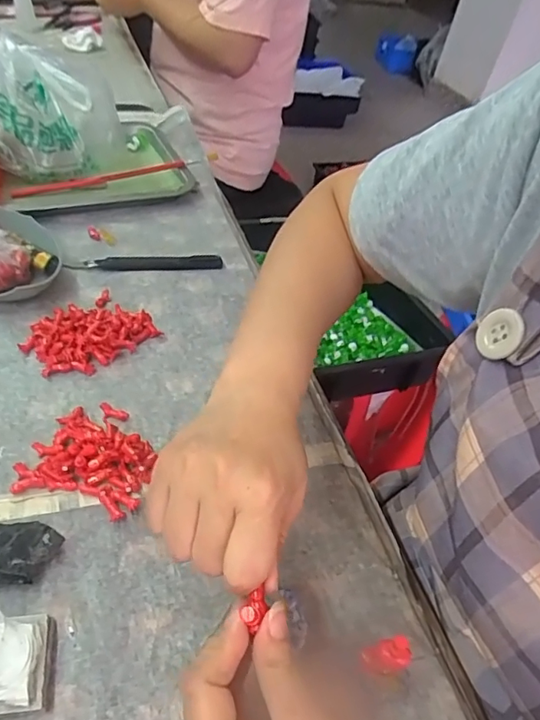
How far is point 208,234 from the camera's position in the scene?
1.969ft

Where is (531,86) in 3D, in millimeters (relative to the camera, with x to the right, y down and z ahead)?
(117, -120, 273)

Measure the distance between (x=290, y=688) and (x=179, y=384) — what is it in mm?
264

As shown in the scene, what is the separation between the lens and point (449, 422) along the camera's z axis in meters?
0.294

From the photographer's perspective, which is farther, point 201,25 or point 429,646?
point 201,25

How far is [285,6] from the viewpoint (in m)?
1.040

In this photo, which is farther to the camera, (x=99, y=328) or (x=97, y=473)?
(x=99, y=328)

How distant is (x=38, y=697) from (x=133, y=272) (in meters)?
0.391

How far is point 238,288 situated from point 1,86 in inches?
13.21

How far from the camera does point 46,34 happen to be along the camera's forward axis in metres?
1.104

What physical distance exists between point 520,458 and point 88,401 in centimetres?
29.9

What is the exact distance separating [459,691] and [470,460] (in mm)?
136

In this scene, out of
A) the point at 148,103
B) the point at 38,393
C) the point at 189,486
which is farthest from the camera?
the point at 148,103

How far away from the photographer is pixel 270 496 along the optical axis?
0.740 feet

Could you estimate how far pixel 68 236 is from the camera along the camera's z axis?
0.565 m

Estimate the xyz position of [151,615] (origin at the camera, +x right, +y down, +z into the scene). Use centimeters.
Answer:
(-6.9, 14.8, 27.2)

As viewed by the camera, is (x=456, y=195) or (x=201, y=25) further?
(x=201, y=25)

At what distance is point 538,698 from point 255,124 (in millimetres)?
1118

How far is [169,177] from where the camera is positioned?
669 millimetres

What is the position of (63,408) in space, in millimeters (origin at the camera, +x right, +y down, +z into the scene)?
(-160, 38, 382)

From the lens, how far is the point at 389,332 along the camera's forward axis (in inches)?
36.63

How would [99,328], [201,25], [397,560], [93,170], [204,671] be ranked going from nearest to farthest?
[204,671] < [397,560] < [99,328] < [93,170] < [201,25]

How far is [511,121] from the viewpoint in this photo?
0.277 meters
